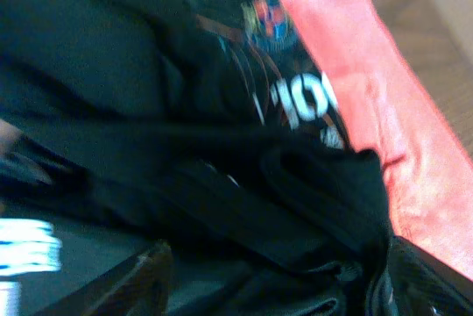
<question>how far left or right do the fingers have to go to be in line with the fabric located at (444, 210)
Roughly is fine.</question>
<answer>Right 13cm</answer>
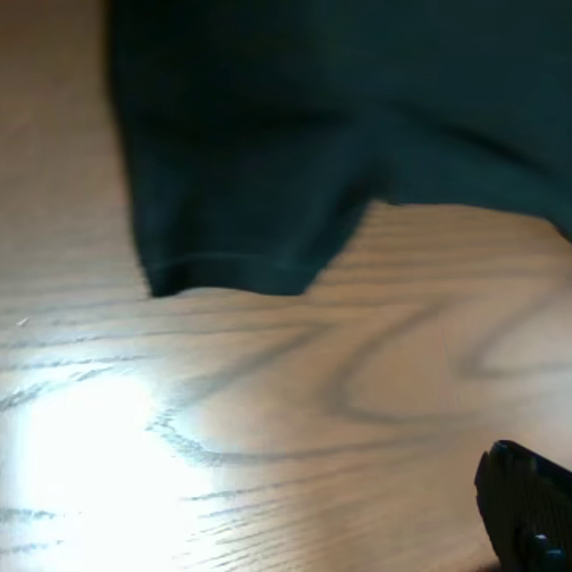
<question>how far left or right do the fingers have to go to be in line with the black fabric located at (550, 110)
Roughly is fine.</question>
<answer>Right 18cm</answer>
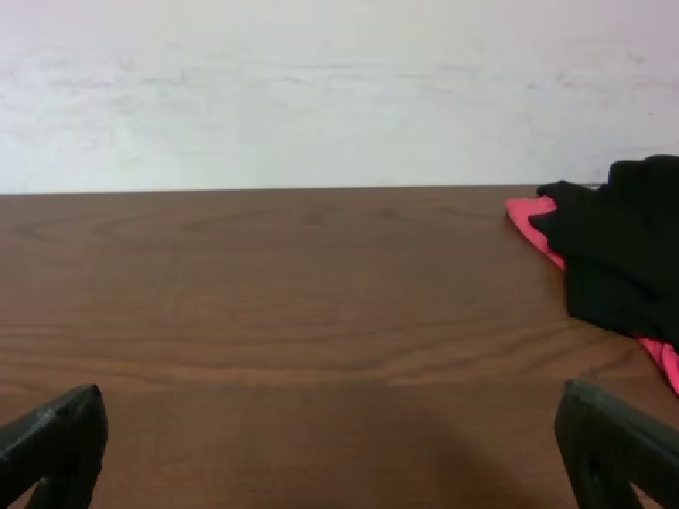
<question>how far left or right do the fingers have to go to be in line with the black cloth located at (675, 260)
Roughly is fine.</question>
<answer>Right 29cm</answer>
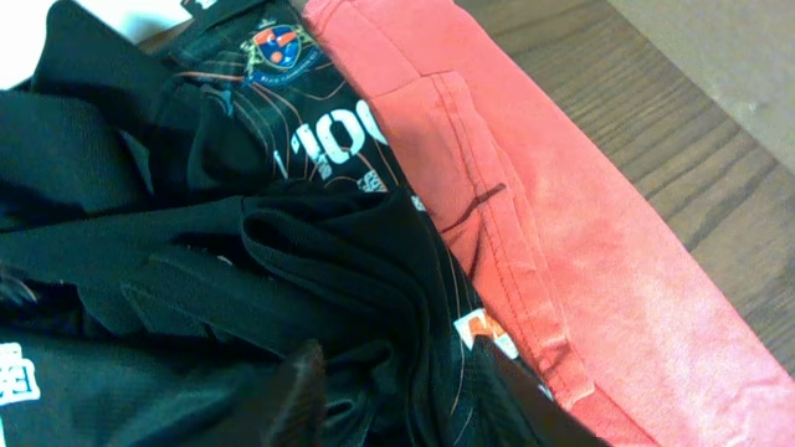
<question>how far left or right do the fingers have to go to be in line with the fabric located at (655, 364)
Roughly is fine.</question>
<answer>Right 12cm</answer>
